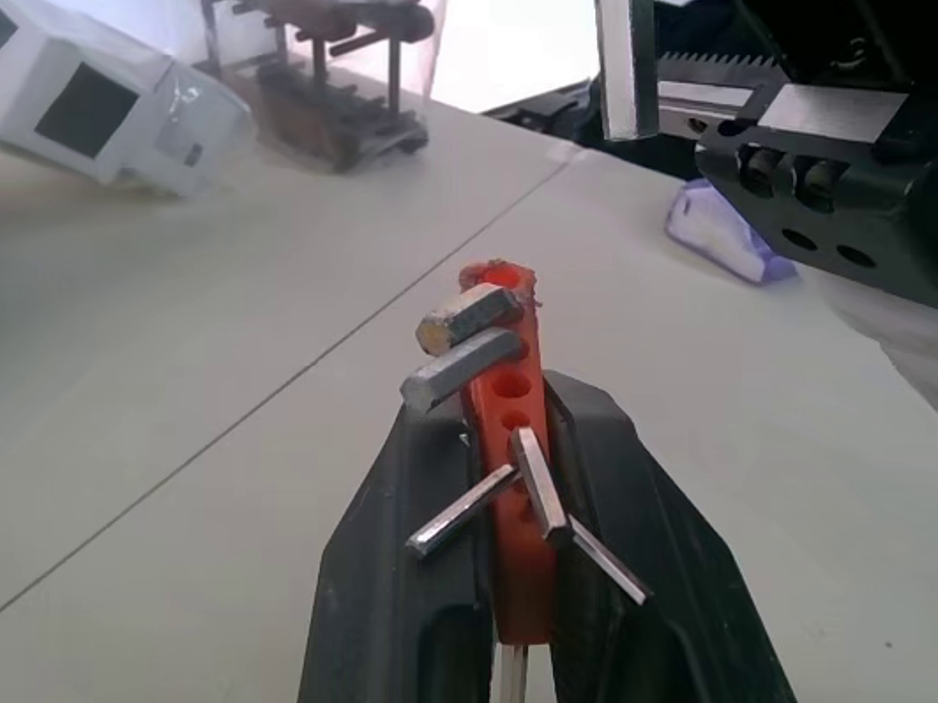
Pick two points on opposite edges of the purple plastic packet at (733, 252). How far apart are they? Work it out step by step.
True size ~ 9.6 cm
Edges: (677, 198), (766, 284)
Apparent size = sqrt((766 - 677)**2 + (284 - 198)**2) = 124 px
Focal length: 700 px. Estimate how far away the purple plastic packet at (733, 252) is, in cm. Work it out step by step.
Distance = focal length * true size / apparent size = 700 * 9.6 / 124 = 54.2 cm
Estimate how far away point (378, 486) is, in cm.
6.9
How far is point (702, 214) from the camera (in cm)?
52.9
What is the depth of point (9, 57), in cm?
36.3
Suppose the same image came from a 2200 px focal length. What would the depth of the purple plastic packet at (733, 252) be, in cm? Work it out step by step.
Distance = focal length * true size / apparent size = 2200 * 9.6 / 124 = 170.3 cm
